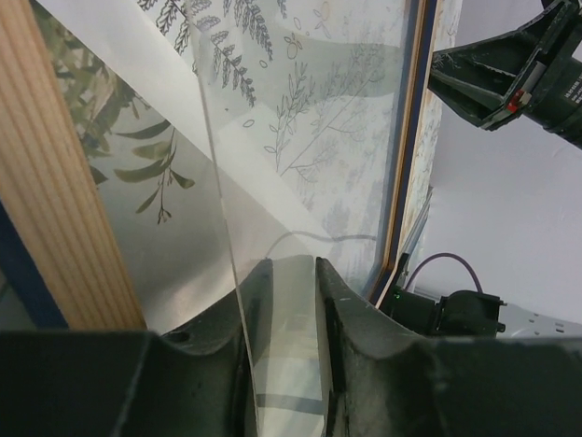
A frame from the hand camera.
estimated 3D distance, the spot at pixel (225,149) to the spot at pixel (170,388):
4.0 inches.
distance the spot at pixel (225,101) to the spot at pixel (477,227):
28.7 inches.
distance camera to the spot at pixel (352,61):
8.3 inches.
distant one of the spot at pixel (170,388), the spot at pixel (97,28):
The spot at pixel (97,28).
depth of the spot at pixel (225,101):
4.9 inches.
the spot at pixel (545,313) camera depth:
28.9 inches.
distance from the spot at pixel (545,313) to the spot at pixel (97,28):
35.3 inches.
